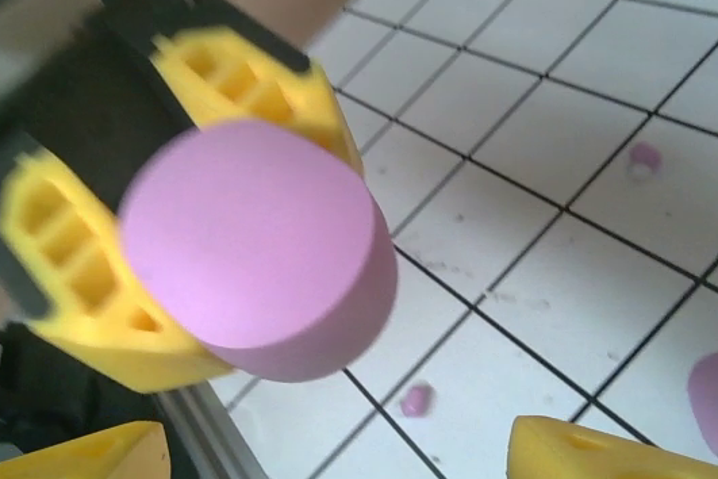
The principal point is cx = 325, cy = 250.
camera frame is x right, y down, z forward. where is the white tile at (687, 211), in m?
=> 0.240, -0.026, 0.351
